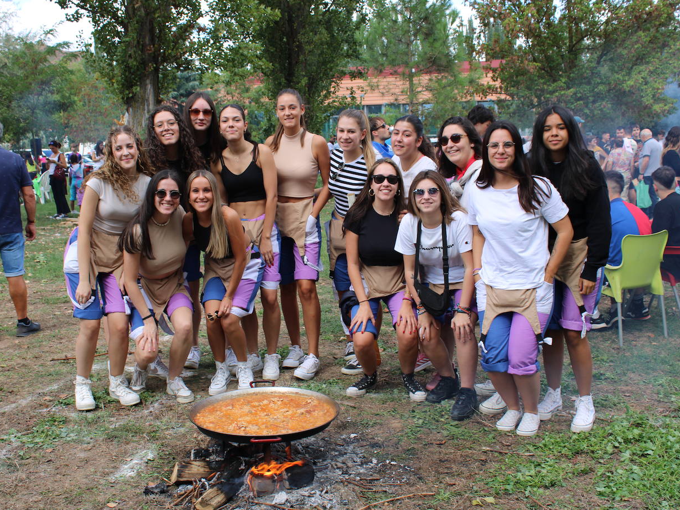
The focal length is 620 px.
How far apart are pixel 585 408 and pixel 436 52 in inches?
1124

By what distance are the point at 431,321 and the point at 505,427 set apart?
84 cm

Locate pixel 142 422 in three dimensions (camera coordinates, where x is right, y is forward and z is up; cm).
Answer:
(-132, 412, -113)

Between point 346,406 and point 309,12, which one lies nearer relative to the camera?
point 346,406

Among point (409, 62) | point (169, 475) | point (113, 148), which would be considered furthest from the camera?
point (409, 62)

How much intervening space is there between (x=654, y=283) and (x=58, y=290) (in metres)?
7.19

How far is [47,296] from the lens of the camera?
7919 mm

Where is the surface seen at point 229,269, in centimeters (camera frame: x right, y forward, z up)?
(-82, 459, -11)

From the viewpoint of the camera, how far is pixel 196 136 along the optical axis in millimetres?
4685

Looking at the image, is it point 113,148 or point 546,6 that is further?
point 546,6

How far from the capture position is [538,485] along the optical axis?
319cm

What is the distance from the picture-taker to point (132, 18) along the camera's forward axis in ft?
43.0

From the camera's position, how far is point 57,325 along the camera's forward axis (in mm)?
6568

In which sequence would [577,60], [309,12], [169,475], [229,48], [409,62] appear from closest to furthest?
[169,475] < [229,48] < [309,12] < [577,60] < [409,62]

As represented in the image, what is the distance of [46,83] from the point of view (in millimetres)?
32658

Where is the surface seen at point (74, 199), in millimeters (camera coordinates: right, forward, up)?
(-7525, 17377, 1585)

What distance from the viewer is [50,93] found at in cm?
3387

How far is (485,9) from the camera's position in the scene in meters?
21.1

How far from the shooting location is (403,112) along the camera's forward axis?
32.1 m

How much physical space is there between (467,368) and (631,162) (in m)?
10.2

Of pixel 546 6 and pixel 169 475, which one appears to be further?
pixel 546 6

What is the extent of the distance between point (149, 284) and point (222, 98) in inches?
1329

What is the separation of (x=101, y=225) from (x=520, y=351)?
9.63 feet
